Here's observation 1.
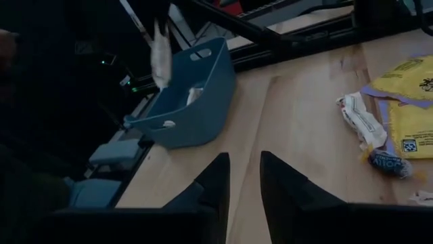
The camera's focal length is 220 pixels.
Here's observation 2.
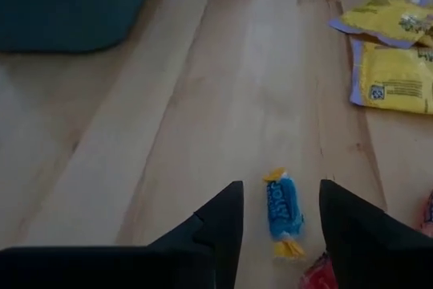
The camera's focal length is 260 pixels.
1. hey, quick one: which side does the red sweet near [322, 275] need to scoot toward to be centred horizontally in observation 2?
Left
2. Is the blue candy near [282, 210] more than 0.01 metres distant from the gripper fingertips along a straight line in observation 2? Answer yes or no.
Yes
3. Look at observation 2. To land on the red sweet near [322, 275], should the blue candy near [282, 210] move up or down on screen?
Down
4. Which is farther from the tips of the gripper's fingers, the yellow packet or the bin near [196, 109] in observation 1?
The yellow packet
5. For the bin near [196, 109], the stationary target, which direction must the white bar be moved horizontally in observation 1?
Left
